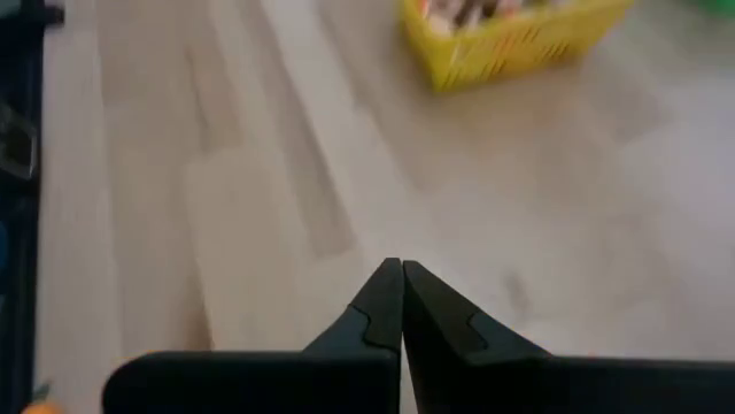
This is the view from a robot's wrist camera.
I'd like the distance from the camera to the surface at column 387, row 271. ~3.7 in
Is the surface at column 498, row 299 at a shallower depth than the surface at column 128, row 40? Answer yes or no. yes
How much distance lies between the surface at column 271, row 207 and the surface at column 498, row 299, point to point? ~5.7 in
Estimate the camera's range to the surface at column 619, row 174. ~9.3 in
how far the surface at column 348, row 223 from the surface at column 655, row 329 ~6.9 in
